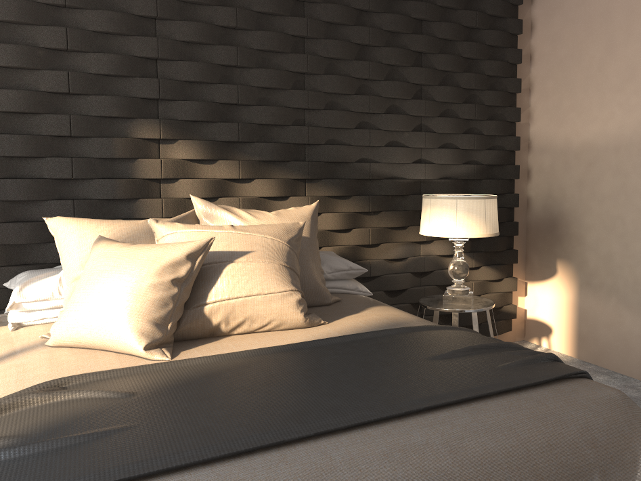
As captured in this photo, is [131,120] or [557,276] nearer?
[131,120]

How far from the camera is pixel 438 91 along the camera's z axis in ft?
12.3

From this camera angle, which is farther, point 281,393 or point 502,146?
point 502,146

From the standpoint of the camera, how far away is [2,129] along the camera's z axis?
2.82 metres

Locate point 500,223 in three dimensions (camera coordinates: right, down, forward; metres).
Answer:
(1.26, -0.12, 4.06)

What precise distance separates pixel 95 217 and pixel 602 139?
2.95m

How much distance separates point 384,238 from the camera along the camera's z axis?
145 inches

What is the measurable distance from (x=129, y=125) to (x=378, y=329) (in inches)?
65.0

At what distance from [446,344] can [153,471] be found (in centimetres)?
109

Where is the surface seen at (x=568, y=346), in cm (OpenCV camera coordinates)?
(168, 72, 393)

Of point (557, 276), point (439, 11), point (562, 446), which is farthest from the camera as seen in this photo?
point (557, 276)

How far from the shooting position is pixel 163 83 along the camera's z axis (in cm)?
305

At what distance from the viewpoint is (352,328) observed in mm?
2324

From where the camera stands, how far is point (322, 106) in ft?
11.2

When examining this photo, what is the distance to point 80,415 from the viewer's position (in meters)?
1.52

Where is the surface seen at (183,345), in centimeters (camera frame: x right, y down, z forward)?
(-48, 37, 215)

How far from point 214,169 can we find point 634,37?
2.54 metres

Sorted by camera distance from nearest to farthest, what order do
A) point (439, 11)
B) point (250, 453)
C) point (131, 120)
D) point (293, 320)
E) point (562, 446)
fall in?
point (250, 453) → point (562, 446) → point (293, 320) → point (131, 120) → point (439, 11)

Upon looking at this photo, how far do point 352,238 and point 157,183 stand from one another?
116 centimetres

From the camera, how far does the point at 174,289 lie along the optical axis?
6.88 feet

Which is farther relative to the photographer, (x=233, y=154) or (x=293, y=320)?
(x=233, y=154)

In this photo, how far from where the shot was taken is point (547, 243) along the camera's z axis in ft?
13.3

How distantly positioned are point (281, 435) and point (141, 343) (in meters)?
0.76
